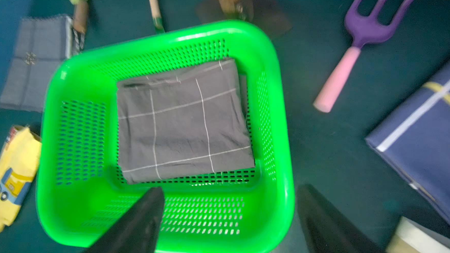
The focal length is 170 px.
(1) Left or right of the claw is the pillowcase?
Solution: Left
(2) How far is the pillowcase beyond where the jaws currently end, along the gripper axis?
Solution: 19.4 cm
(3) Is the gripper currently to the right of the purple fork, so that it must move left?
Solution: Nope
(4) Robot, how far forward along the tool axis is the purple fork from your fingertips?
Solution: 22.1 cm
(5) Find the gripper-frame vertical offset from the pointing axis to the purple fork.
Solution: Up by 6.8 cm
